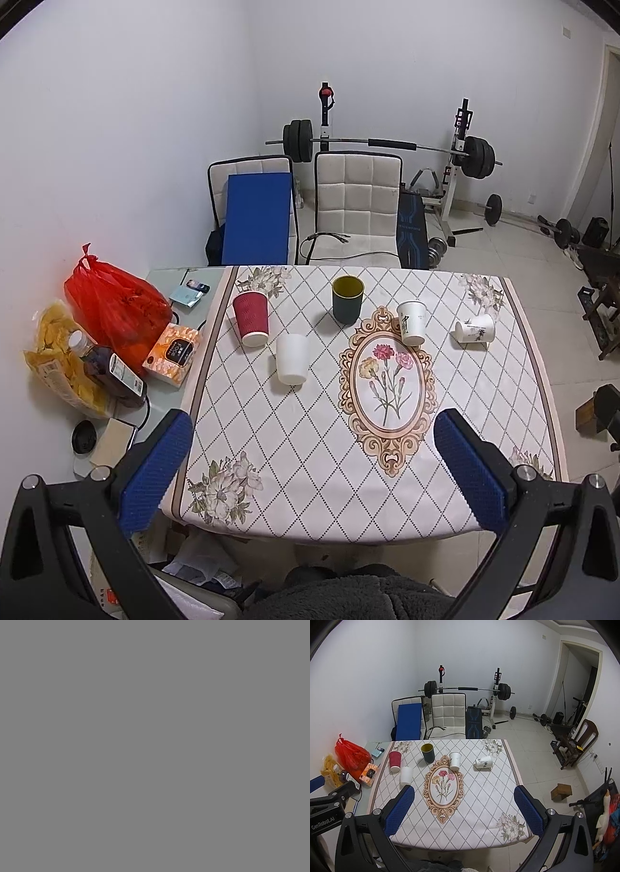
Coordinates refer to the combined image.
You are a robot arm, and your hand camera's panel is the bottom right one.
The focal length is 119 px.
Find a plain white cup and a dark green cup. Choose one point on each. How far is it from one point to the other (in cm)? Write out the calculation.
Plain white cup: pixel (406, 775), depth ≈ 59.1 cm
Dark green cup: pixel (428, 753), depth ≈ 64.1 cm
Offset across the image ≈ 17.0 cm
Depth offset = 64.1 − 59.1 = 5.0 cm
Straight-line distance = √(offset across the image² + depth offset²) = √(17.0² + 5.0²) = 17.7 cm
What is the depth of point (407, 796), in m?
0.094
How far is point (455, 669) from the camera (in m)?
1.873
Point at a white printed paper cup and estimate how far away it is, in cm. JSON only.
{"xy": [455, 761], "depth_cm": 65.6}
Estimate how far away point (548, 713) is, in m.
2.557
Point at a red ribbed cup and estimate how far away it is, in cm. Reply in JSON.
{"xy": [394, 760], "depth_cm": 63.3}
